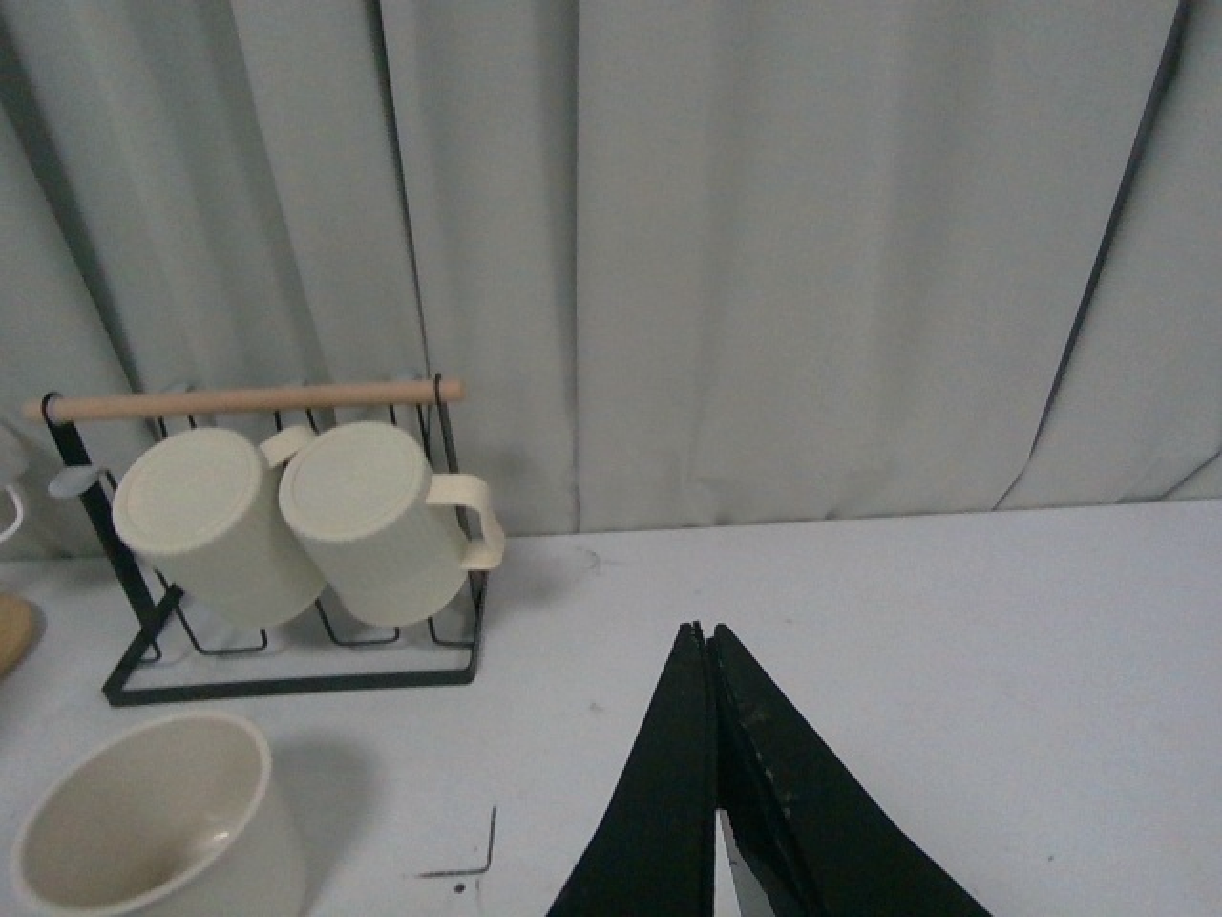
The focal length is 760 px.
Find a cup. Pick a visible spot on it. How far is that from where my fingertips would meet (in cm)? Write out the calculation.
Where the fingertips would meet: pixel (671, 638), depth ≈ 10.0 cm
Cup: pixel (367, 507), depth ≈ 37.8 cm
Ahead = object depth - fingertip depth = 37.8 - 10.0 = 27.8 cm
Right of the fingertips ≈ -13.0 cm
Down from the fingertips ≈ -0.3 cm
Straight-line distance = sqrt(ahead^2 + right^2 + down^2) = sqrt(27.8^2 + (-13.0)^2 + (-0.3)^2) = 30.7 cm
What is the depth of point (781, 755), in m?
0.073
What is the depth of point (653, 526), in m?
0.610
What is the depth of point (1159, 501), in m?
0.630
